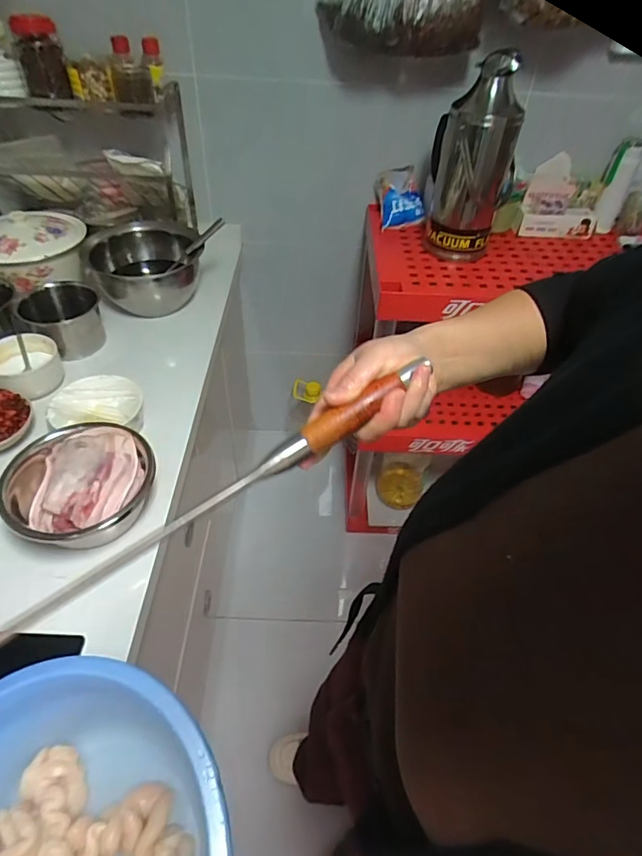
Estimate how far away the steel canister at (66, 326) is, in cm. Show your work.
Edge pixels: (17, 318), (102, 318)
True size: about 18.1 cm
Size in pixels = 102 - 17 = 85 px
Focal length: about 490 px
Distance from the camera = focal length * true size / size in pixels = 490 * 18.1 / 85 = 104.3 cm
